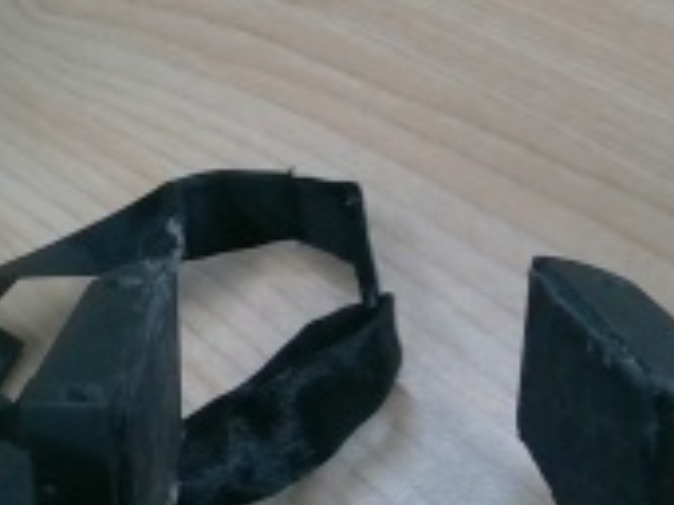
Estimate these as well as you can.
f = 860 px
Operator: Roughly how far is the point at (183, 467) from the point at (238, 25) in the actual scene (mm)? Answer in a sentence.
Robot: Taking depth into account, the point at (183, 467) and the point at (238, 25) are 121 millimetres apart.
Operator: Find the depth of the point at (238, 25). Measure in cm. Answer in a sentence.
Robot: The estimated depth of the point at (238, 25) from the camera is 20.1 centimetres.
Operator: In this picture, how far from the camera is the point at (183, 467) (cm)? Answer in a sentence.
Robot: The distance between the lens and the point at (183, 467) is 11.1 centimetres.
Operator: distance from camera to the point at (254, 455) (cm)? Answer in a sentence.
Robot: The distance between the lens and the point at (254, 455) is 11.3 centimetres.
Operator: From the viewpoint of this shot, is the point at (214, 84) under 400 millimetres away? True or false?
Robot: True
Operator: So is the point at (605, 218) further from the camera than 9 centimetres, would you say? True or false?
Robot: True
